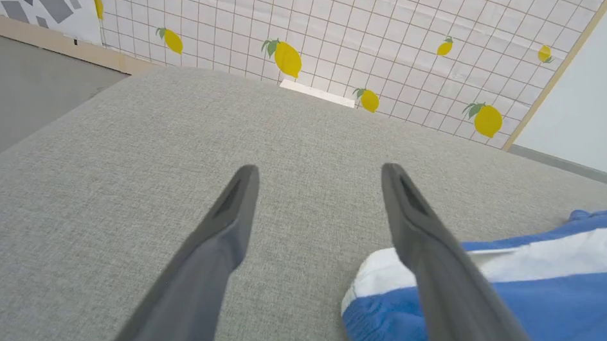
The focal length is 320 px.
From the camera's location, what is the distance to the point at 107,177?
226mm

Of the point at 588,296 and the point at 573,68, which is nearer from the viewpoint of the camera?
the point at 588,296

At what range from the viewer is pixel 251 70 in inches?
34.84

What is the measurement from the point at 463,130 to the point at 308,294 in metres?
0.85

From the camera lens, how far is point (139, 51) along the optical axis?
3.015 ft

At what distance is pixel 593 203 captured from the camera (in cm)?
33.5

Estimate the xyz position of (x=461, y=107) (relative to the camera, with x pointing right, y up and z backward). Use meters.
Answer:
(0.435, 0.175, -0.843)

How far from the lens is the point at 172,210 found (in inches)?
8.37

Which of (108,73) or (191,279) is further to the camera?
(108,73)

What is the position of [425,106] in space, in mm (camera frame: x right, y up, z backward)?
(343, 181, -862)

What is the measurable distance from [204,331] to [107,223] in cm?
16.4

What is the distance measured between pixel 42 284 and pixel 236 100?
236 millimetres

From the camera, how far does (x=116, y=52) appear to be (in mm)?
937

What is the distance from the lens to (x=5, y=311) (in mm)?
151

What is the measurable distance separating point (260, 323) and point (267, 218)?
0.234 feet

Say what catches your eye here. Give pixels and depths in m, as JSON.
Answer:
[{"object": "lemon-patterned panel", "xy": [346, 16], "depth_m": 0.754}, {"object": "garment", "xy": [571, 311], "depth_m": 0.154}]

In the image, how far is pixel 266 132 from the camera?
30.1 cm

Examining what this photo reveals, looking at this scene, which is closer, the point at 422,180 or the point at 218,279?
the point at 218,279
